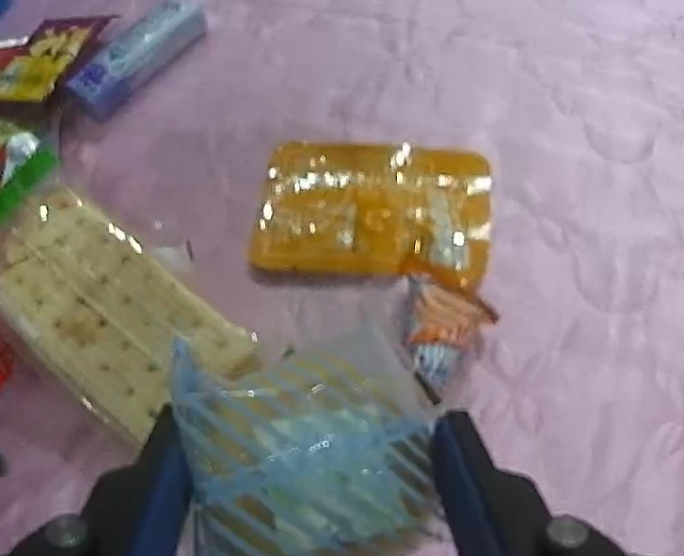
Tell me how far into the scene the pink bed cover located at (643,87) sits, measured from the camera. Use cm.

About 22.5 centimeters.

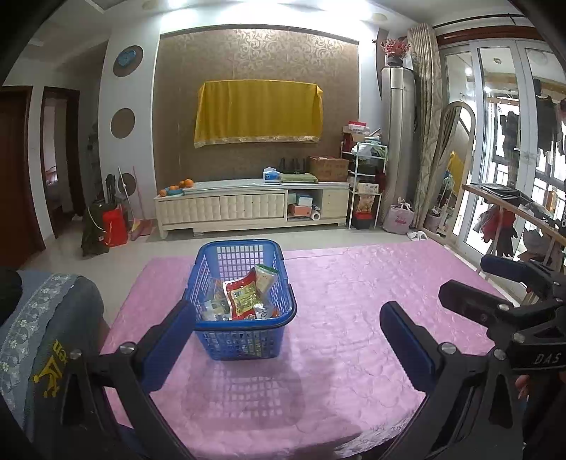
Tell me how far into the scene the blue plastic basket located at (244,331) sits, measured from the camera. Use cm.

About 27.8 centimeters.

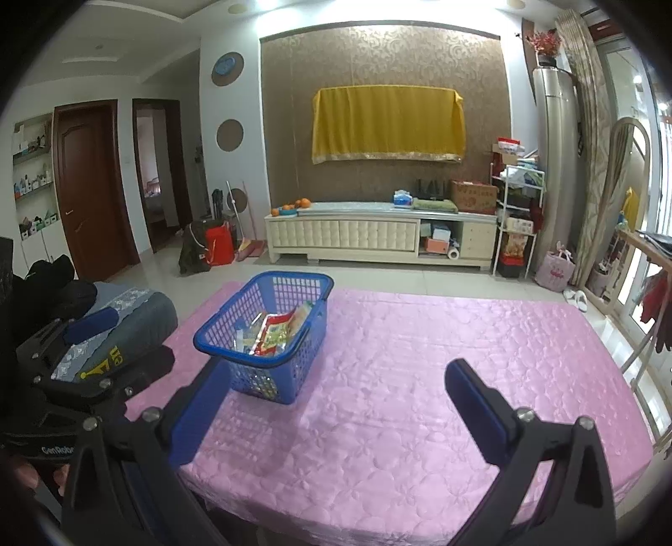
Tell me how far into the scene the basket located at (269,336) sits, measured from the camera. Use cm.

About 43.7 centimeters.

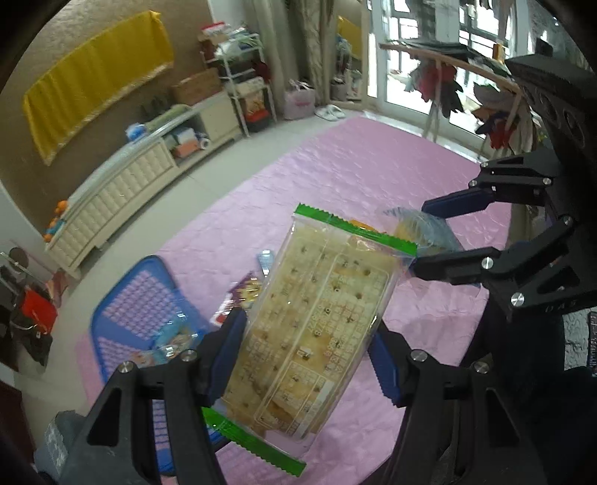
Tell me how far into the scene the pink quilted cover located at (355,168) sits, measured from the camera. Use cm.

About 49.4 centimeters.

